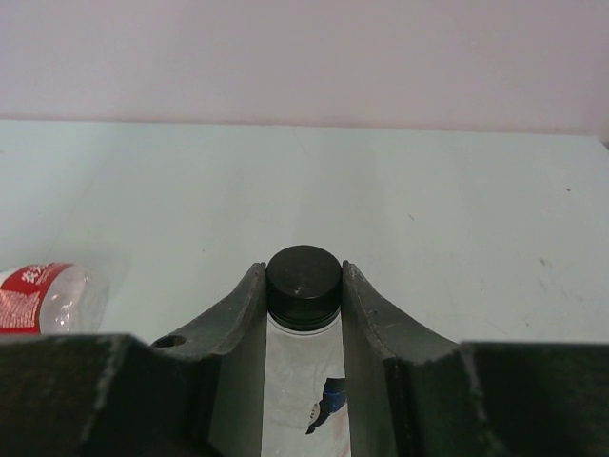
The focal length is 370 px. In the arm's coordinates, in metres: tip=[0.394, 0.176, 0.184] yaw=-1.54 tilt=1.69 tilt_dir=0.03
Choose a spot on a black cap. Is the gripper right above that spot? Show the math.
Black cap: at (304, 290)
Spot straight below the gripper: (305, 272)
Error right in the picture ≈ -0.001 m
Error up in the picture ≈ -0.017 m
Picture right, in the arm's axes = (cos(yaw), sin(yaw)) = (cos(-1.54), sin(-1.54)) = (0.031, -1.000)
Picture up, in the arm's axes = (-sin(yaw), cos(yaw)) = (1.000, 0.031)
Move = error right × picture right + error up × picture up = -0.001 × (0.031, -1.000) + (-0.017) × (1.000, 0.031) = (-0.017, 0.000) m
Target = tip + move = (0.394, 0.176) + (-0.017, 0.000) = (0.377, 0.176) m
Length of the move = √((-0.017)² + 0.000²) = 0.017 m
Lined up (within 0.02 m)? 0.017 < 0.02, so yes
